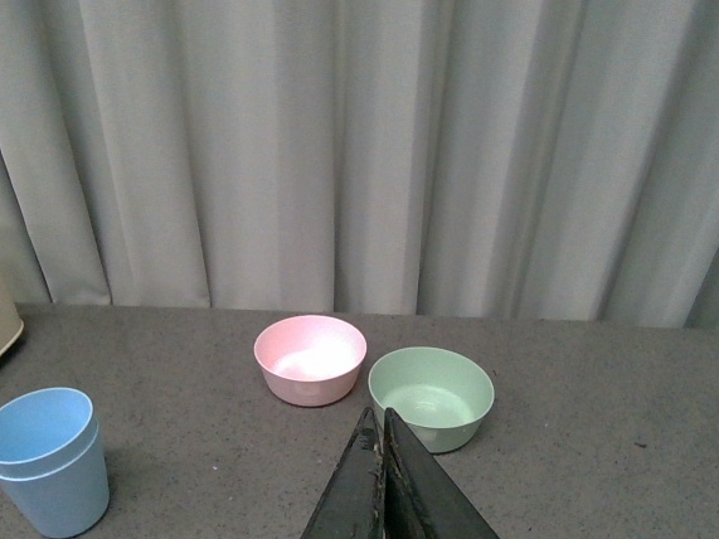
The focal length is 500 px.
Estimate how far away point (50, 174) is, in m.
0.59
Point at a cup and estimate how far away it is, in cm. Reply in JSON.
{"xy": [53, 490], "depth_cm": 35.1}
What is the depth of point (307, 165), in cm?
58.5
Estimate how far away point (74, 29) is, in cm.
53.8
